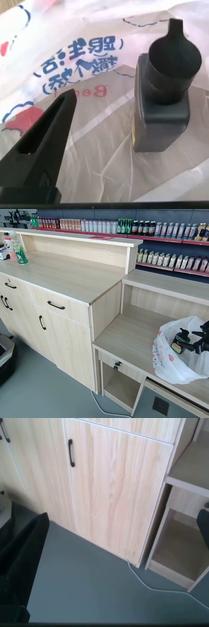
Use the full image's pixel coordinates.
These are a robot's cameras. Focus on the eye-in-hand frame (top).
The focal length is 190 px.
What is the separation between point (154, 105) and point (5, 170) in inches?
3.47

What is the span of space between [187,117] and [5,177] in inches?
4.06

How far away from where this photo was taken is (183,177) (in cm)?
19.8

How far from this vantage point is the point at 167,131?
0.438 feet

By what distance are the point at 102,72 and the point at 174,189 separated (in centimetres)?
16.3

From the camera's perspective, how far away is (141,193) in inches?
7.83

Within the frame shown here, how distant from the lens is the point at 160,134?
0.140 m

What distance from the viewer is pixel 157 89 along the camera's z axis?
0.364 feet

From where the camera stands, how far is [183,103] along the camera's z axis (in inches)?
4.82

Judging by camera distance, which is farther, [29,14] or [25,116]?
[25,116]

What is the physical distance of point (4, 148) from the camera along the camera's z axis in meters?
0.234

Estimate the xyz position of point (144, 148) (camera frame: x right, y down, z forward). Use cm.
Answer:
(4.1, 4.4, 18.8)

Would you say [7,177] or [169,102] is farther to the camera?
[169,102]

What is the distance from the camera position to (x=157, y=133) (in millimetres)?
139

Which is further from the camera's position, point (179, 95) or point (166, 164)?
point (166, 164)

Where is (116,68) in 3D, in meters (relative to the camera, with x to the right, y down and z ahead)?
(0.017, -0.047, 0.252)

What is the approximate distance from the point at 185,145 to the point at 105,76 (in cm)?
13.2
